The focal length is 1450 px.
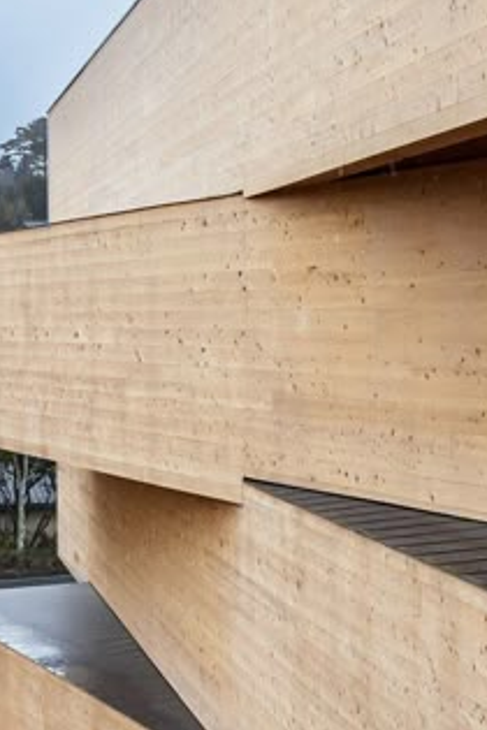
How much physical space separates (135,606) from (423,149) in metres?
5.98

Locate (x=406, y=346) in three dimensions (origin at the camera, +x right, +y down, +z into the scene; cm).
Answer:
(75, -8, 668)

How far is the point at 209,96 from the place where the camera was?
948 cm

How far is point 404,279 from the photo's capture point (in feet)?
21.9

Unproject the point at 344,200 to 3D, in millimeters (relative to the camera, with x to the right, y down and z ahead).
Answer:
(493, -802, 7101)

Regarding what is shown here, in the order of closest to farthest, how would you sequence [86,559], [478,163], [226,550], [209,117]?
[478,163] < [226,550] < [209,117] < [86,559]

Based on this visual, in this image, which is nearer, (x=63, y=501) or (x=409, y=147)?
(x=409, y=147)

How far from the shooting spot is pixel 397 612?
5168mm

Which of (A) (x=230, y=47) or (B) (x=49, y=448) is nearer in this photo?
(A) (x=230, y=47)

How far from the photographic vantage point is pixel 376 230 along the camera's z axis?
22.5 feet

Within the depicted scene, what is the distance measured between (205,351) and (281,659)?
2.05 metres

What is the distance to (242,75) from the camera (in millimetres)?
8349

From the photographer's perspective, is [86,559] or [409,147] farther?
[86,559]

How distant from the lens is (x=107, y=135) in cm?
1383

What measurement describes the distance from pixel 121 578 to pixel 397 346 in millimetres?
5283

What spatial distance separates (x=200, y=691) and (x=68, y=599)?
6.96 m

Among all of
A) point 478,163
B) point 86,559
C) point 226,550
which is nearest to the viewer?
point 478,163

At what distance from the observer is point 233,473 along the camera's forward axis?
7.88 meters

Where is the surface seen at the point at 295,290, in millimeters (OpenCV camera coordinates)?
(268, -380, 7460)

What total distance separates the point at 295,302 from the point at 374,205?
0.81 m

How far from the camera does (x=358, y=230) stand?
23.0 feet

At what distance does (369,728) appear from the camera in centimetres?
546

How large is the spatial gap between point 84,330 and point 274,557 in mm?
3154
